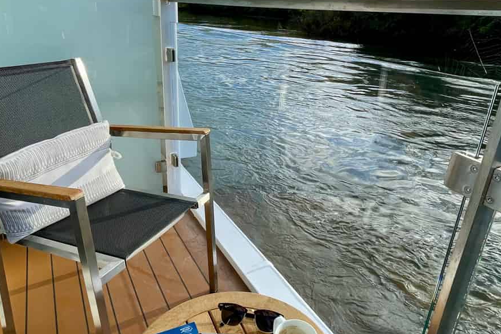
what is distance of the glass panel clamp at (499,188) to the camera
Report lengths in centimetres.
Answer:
67.3 cm
